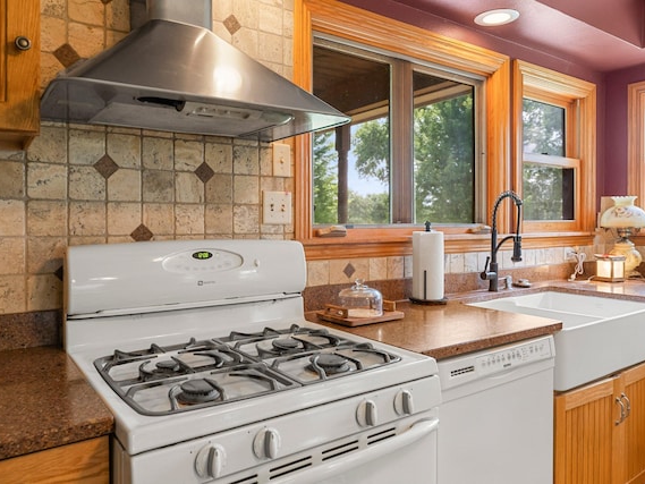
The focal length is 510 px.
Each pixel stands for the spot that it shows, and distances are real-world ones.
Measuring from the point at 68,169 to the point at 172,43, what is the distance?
503 mm

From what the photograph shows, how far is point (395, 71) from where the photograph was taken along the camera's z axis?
2.35 metres

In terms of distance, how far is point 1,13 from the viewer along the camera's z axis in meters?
1.08

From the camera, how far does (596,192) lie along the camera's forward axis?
3.29 meters

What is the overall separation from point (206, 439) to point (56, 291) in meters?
0.79

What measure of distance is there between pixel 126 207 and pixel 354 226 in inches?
37.5

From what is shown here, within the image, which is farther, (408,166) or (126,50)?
(408,166)

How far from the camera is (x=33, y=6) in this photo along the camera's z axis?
112 centimetres

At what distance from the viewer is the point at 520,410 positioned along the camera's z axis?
164 cm

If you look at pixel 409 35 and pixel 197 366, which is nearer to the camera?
pixel 197 366

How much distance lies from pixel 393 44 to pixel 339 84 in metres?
0.30

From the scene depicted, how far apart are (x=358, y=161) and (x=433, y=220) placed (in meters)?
0.55

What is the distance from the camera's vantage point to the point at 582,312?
2.53 metres

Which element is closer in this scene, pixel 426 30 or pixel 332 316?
pixel 332 316

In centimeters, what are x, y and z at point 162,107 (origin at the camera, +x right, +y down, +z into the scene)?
(-43, -36, 135)

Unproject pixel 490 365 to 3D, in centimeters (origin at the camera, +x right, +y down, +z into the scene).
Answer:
(50, 37, 153)

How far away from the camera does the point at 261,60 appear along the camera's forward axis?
72.1 inches

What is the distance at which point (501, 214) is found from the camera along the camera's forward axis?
8.80 feet

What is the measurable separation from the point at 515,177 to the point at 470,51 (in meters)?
0.70

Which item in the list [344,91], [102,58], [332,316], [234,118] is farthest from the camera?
[344,91]

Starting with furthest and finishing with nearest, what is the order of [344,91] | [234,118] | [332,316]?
[344,91]
[332,316]
[234,118]

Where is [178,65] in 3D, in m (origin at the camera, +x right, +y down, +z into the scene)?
(-0.34, -0.42, 1.20)

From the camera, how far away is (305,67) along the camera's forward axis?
194cm
